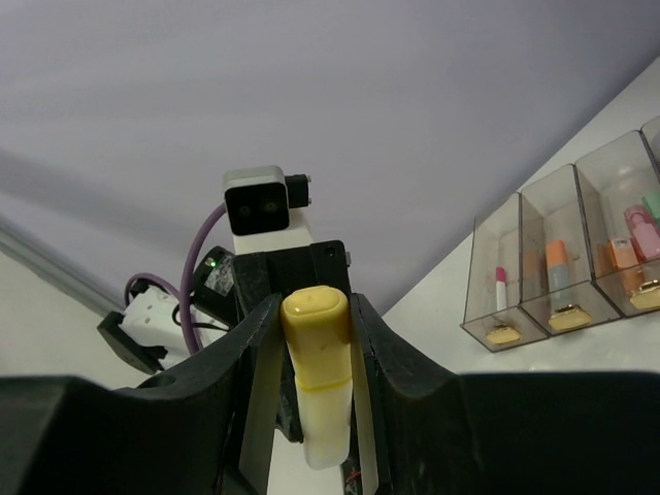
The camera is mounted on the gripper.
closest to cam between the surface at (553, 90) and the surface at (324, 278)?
the surface at (324, 278)
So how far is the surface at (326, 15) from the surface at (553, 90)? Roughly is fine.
about 39 centimeters
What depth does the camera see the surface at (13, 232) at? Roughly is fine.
about 71 centimeters
